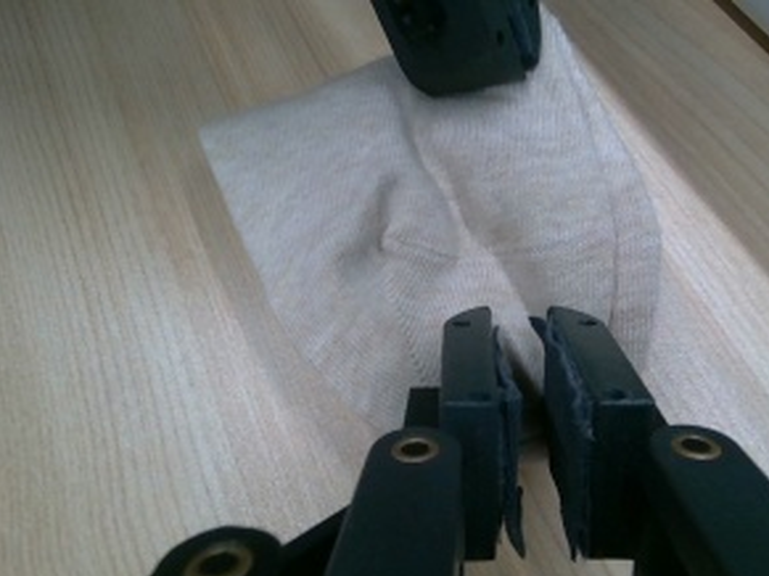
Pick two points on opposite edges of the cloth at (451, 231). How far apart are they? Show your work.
True span ≈ 6.7 cm
Edges: (271, 300), (632, 164)
Span in the image = √((632 - 271)² + (300 - 164)²) = 386 px
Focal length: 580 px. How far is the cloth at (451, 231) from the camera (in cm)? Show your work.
Distance from the camera = focal length · true span / span in the image = 580 · 6.7 / 386 = 10.1 cm
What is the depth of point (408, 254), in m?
0.100
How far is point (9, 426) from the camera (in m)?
0.120
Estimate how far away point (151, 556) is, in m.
0.109
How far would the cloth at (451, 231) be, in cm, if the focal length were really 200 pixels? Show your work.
Distance from the camera = focal length · true span / span in the image = 200 · 6.7 / 386 = 3.5 cm
